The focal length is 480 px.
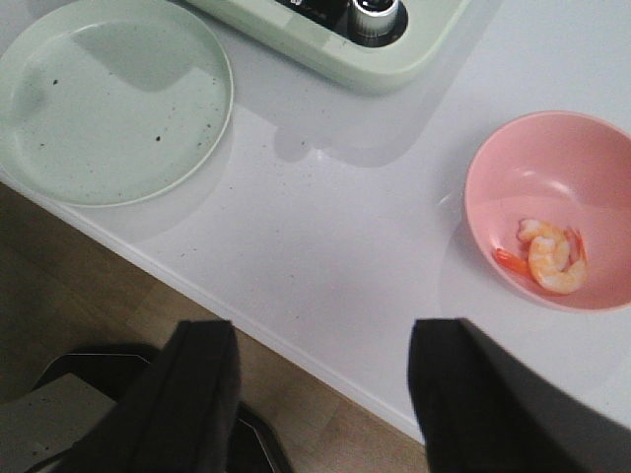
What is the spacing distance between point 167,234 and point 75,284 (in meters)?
0.896

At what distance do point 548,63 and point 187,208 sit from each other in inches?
12.55

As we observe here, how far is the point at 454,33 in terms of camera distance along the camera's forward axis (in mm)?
417

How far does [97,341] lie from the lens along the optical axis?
1085 mm

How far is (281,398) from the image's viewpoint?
106.6 centimetres

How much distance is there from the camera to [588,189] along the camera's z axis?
1.141 ft

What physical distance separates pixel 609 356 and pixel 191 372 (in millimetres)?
337

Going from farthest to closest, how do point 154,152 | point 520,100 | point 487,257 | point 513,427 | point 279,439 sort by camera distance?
point 279,439
point 520,100
point 154,152
point 487,257
point 513,427

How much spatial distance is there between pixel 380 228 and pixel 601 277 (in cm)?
15.0

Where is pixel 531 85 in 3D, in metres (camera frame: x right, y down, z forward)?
(0.181, -0.115, 0.403)

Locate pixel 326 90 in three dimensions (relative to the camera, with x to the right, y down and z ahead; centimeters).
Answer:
(1.2, -11.0, 39.6)

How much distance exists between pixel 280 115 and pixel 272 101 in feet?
0.046

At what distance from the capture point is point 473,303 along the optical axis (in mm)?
346

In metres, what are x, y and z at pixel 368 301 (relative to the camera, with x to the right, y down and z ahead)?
(0.040, 0.054, 0.345)

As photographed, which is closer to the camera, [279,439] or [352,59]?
[352,59]

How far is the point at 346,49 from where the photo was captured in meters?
0.339

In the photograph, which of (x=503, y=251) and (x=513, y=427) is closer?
(x=513, y=427)

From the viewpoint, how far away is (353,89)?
397 millimetres

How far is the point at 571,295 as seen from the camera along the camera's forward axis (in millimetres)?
324

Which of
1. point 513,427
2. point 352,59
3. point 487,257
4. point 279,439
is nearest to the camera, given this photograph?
point 513,427

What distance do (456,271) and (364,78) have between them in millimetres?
153

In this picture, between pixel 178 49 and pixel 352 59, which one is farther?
pixel 178 49

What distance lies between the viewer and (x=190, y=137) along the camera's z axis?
0.376 meters
